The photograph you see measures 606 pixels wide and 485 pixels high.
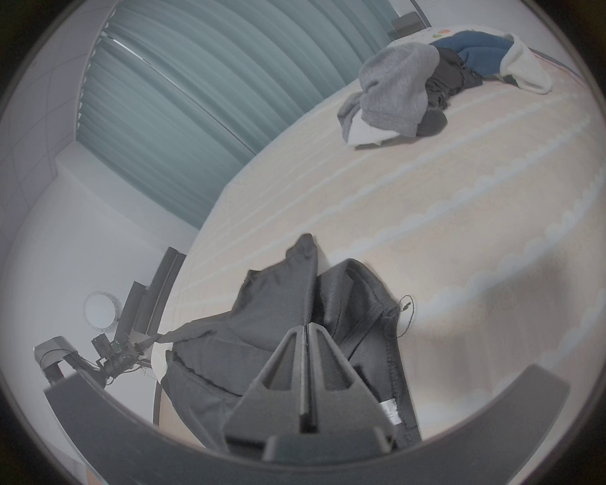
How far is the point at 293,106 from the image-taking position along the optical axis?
1.107 metres

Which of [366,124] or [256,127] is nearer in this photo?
[366,124]

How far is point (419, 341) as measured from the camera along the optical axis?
0.302ft

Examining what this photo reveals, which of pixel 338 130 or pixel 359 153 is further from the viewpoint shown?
pixel 338 130

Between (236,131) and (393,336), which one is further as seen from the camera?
(236,131)

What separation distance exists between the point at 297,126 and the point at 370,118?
0.766 metres

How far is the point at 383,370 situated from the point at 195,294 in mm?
541

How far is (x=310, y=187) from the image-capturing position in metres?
0.298

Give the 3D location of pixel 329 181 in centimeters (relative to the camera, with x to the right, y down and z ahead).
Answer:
(4.6, -10.4, 26.6)

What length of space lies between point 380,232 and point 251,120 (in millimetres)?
1590

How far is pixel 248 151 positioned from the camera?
1450 mm

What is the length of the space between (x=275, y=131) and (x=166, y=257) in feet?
6.456

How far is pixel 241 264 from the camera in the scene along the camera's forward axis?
1.062 feet

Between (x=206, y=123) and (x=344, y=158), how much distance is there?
167.4cm

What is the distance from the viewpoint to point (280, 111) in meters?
1.145

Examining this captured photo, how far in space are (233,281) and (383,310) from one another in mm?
286

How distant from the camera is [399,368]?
0.088 m

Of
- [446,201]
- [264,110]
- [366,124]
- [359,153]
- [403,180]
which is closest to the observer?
[446,201]

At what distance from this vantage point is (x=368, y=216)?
0.179 m

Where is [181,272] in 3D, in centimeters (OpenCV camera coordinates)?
(-69.2, 16.8, 80.5)

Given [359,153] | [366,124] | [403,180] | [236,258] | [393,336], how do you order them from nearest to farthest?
1. [393,336]
2. [403,180]
3. [366,124]
4. [359,153]
5. [236,258]

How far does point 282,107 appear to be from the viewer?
111.7cm

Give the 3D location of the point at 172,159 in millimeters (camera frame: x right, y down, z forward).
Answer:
(-1512, -971, 1471)
